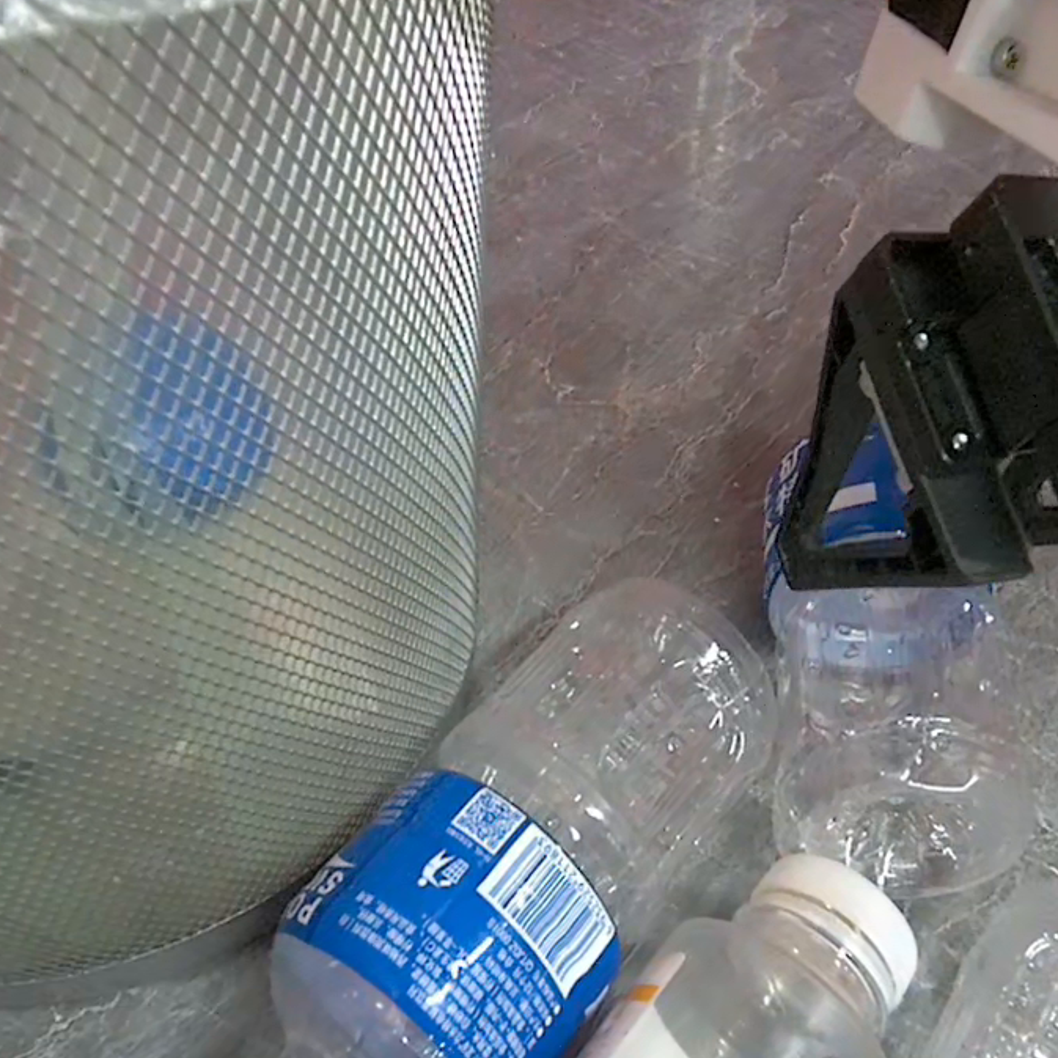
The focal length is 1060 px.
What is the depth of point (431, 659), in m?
0.270
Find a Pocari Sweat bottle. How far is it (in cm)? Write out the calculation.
Pixel: (445, 945)
Edges: (361, 834), (588, 1018)
Size in the image = sqrt((588 - 361)^2 + (1018 - 834)^2) = 292 px
Real size ≈ 6.0 cm
Depth = focal length * real size / size in the image = 1060 * 6.0 / 292 = 21.8 cm
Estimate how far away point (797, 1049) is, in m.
0.208
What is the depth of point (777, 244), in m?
0.463
